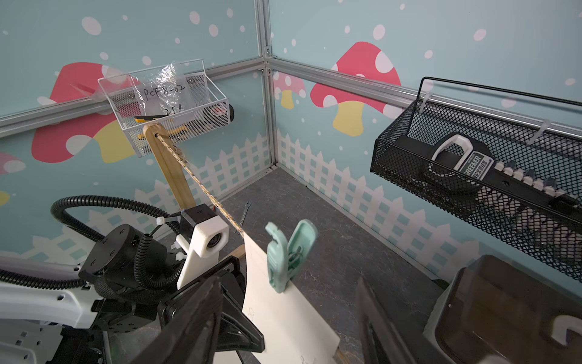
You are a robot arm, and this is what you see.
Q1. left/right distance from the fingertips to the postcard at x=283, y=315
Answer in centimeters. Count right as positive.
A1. -0.4

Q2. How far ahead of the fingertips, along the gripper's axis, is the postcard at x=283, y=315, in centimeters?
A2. 3.9

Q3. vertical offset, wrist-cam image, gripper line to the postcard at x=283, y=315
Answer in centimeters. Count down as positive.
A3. 8.1

